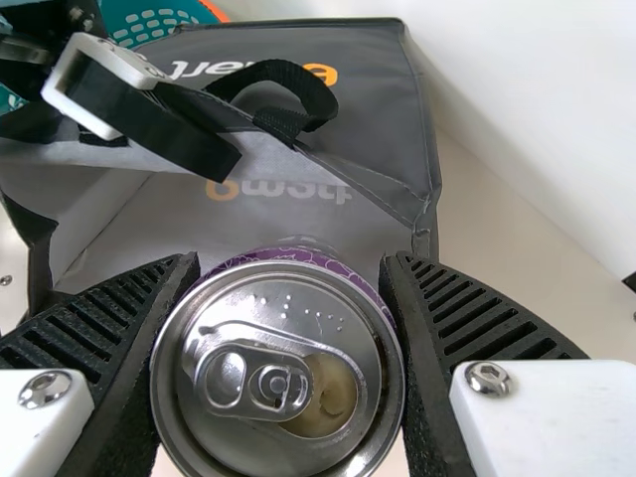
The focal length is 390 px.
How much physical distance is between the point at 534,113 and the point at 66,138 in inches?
15.96

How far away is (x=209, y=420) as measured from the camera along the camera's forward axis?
84mm

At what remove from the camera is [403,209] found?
233 mm

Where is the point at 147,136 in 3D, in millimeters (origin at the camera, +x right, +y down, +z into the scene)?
(-87, -51, 197)

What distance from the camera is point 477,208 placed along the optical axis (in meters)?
0.470

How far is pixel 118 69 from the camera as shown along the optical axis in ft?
0.612

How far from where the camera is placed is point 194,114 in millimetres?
227

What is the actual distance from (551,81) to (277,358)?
394 millimetres

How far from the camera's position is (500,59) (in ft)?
1.279

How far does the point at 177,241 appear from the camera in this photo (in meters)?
0.402

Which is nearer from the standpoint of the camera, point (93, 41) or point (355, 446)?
point (355, 446)

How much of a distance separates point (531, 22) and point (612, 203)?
0.609 feet

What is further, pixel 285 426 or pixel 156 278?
pixel 156 278

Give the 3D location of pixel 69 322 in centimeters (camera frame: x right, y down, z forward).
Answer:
(-5.3, 1.8, 8.2)

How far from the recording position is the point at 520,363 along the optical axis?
0.216 feet

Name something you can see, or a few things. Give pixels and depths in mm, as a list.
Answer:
- teal basket (150,22): 728 mm
- can (279,369): 79 mm

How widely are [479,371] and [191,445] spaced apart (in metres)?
0.061

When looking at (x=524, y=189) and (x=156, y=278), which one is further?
(x=524, y=189)
